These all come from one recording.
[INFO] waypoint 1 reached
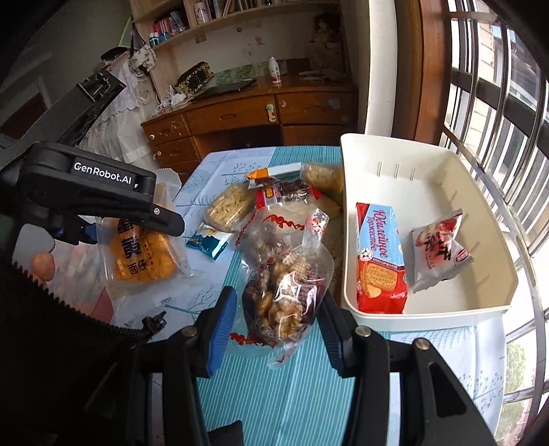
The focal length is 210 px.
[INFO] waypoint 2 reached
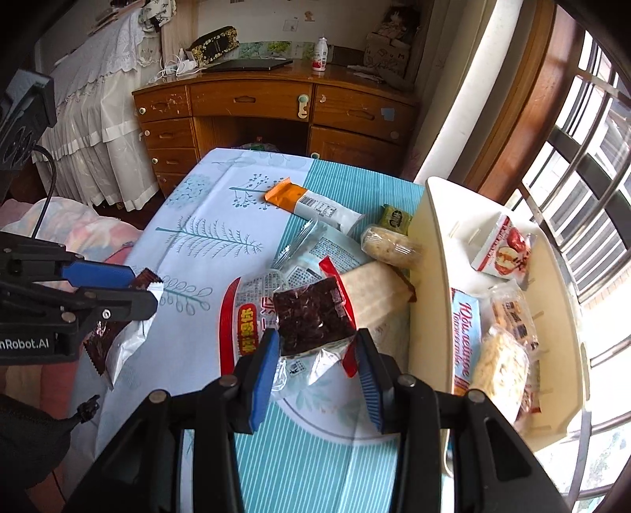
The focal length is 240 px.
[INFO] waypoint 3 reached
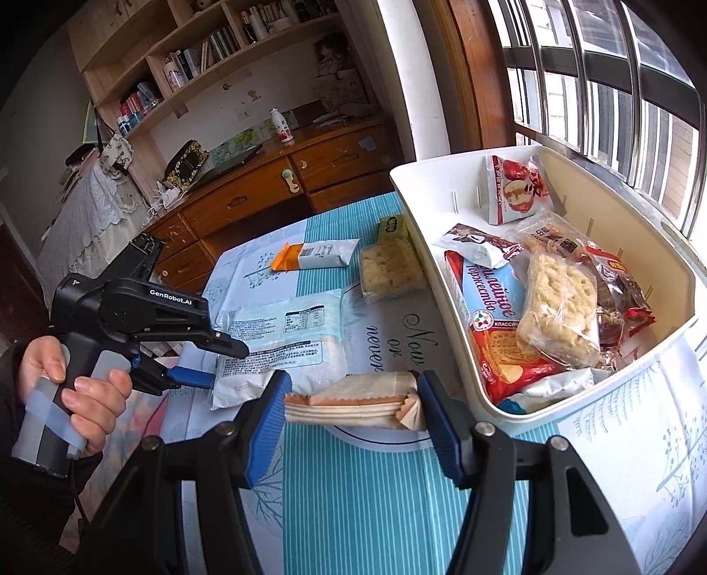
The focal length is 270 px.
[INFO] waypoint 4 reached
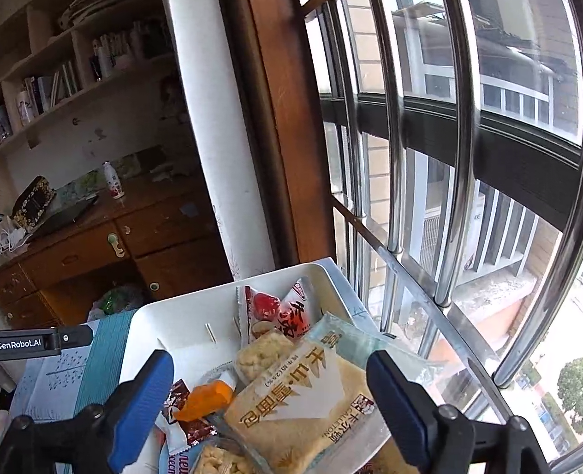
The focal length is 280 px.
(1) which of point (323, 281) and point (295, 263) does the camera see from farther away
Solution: point (295, 263)
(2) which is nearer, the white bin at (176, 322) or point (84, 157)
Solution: white bin at (176, 322)
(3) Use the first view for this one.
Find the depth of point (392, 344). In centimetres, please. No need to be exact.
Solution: 7
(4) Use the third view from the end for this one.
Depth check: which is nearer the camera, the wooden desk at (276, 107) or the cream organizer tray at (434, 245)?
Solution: cream organizer tray
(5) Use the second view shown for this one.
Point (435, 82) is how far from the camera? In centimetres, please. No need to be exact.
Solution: 46
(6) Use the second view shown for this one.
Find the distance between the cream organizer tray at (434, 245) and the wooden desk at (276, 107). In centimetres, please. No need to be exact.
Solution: 75
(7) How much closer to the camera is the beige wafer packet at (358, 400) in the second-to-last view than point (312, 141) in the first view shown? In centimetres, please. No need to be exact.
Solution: 77
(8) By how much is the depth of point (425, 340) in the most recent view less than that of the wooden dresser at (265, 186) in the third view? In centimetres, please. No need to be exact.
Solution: 49
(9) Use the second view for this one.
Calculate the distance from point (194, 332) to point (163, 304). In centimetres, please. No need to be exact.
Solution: 5
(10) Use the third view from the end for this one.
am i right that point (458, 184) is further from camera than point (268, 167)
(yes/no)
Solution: Yes.
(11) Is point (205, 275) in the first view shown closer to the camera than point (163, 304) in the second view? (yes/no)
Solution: No.
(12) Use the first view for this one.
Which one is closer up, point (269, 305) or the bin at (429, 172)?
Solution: point (269, 305)
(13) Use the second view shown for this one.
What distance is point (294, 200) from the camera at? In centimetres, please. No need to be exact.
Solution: 30
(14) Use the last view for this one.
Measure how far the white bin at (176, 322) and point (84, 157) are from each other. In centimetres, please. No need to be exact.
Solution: 124
